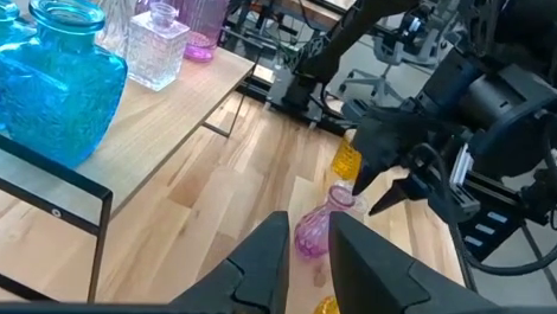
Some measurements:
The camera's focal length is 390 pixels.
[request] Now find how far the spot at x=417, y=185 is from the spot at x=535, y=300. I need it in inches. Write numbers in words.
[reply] Ninety-three inches
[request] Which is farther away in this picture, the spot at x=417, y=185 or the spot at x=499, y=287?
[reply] The spot at x=499, y=287
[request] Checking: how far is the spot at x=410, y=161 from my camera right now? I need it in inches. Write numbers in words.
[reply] Fifteen inches
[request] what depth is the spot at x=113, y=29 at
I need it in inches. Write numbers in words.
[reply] Seventeen inches
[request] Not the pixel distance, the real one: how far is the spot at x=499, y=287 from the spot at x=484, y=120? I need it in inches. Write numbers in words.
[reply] Eighty-nine inches
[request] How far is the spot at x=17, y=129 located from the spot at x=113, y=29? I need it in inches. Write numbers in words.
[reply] Eight inches
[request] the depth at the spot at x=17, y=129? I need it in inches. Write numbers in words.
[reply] Eleven inches
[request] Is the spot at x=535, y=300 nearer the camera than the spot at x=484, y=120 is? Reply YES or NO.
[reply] NO
